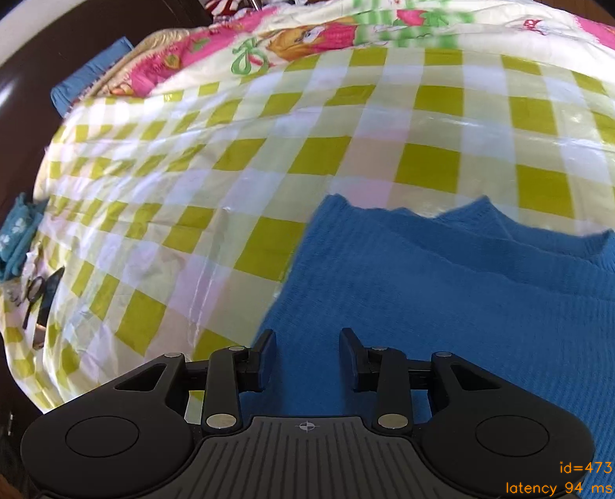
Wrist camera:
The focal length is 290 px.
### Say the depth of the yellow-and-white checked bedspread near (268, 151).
328 millimetres

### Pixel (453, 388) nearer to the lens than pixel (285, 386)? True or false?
True

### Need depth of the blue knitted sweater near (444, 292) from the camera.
168 millimetres

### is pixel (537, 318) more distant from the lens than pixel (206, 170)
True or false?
False

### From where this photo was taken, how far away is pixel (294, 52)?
465 millimetres

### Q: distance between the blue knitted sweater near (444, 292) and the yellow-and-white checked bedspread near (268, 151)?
251 millimetres

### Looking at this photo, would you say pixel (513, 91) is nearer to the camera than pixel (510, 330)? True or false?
False

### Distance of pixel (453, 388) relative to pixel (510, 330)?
110 millimetres

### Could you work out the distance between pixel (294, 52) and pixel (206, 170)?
313 millimetres

